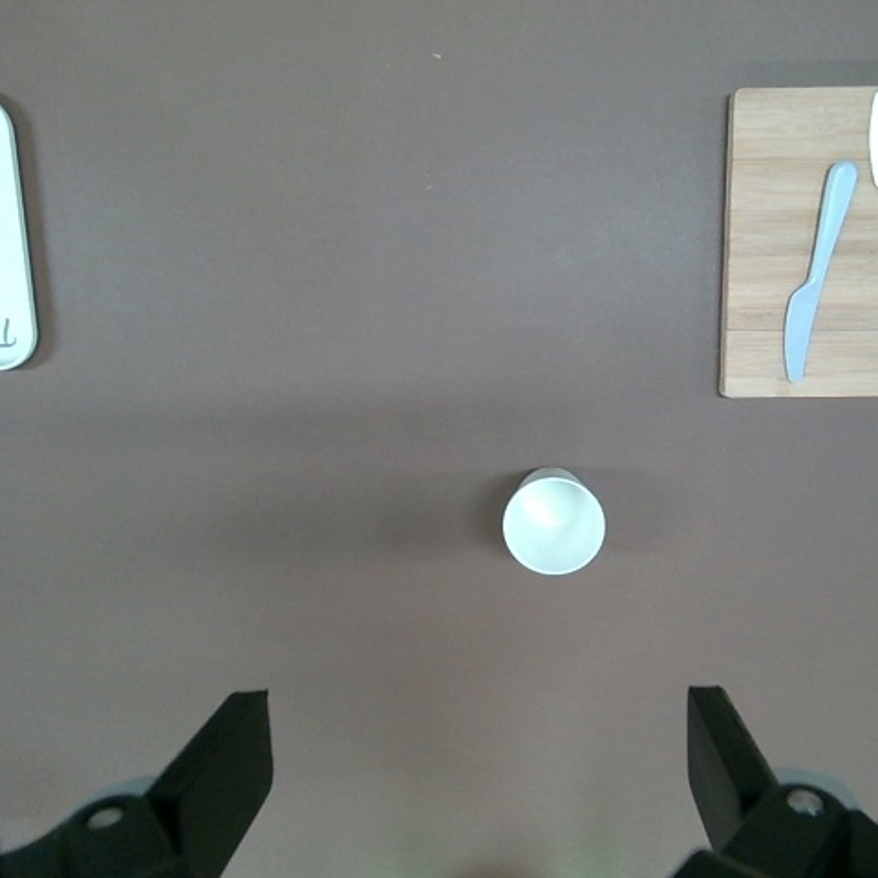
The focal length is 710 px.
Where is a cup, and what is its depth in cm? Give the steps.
Position in the image: (555, 522)
Edges: (518, 490), (588, 560)
Apparent size = sqrt((588 - 518)^2 + (560 - 490)^2) = 99 px
Physical size: about 7.7 cm
Distance from the camera = focal length * physical size / apparent size = 710 * 7.7 / 99 = 55.2 cm
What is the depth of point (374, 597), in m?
0.628
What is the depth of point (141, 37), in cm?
54.6
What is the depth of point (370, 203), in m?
0.568
